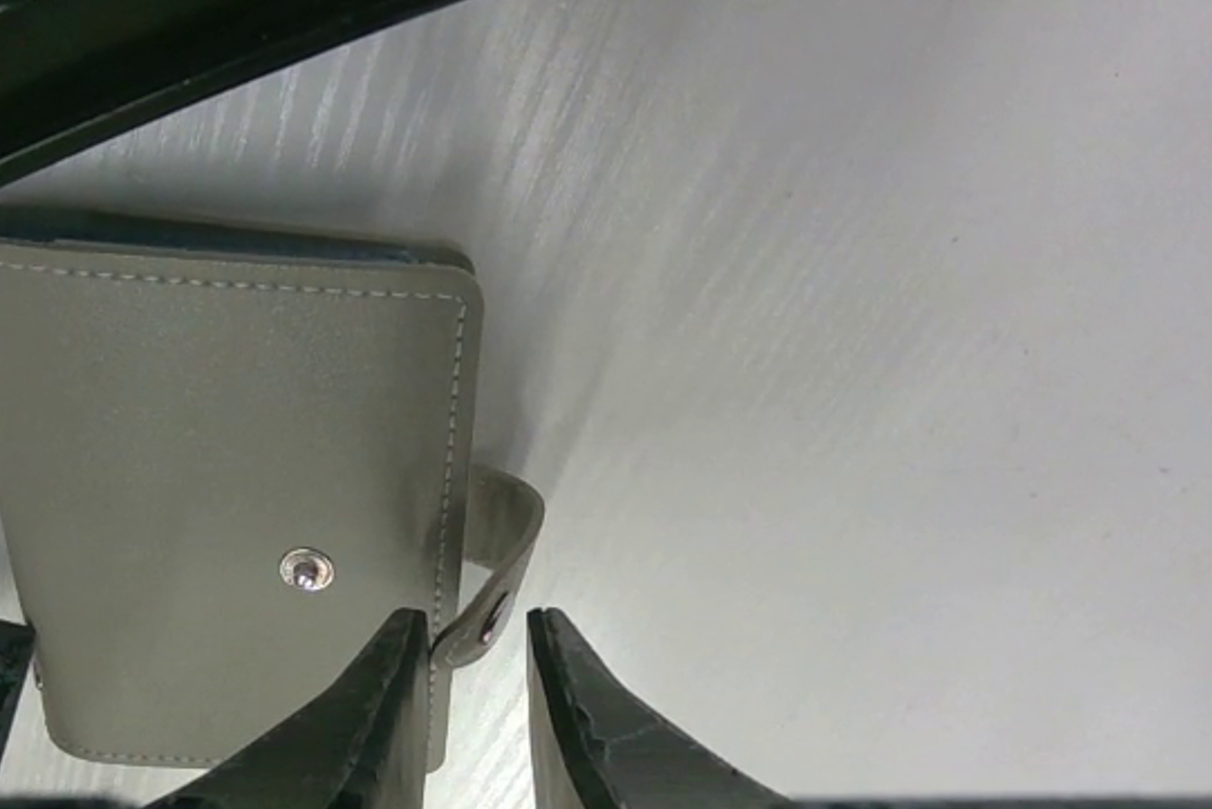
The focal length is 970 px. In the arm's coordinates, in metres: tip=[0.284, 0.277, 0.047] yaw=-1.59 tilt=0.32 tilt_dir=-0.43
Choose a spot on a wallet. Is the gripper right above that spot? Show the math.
Wallet: pixel (222, 368)
Going straight down, the gripper lands at: (464, 568)
Offset right in the picture ≈ -0.035 m
Offset up in the picture ≈ 0.036 m
Picture right, in the arm's axes = (cos(yaw), sin(yaw)) = (cos(-1.59), sin(-1.59)) = (-0.019, -1.000)
Picture up, in the arm's axes = (-sin(yaw), cos(yaw)) = (1.000, -0.019)
Move = offset right · picture right + offset up · picture up = -0.035 · (-0.019, -1.000) + 0.036 · (1.000, -0.019) = (0.037, 0.034) m
Goal = tip + move = (0.284, 0.277) + (0.037, 0.034) = (0.321, 0.311) m
Length of the move = √(0.037² + 0.034²) = 0.050 m
Lined up (within 0.02 m)? 0.050 ≥ 0.02, so no
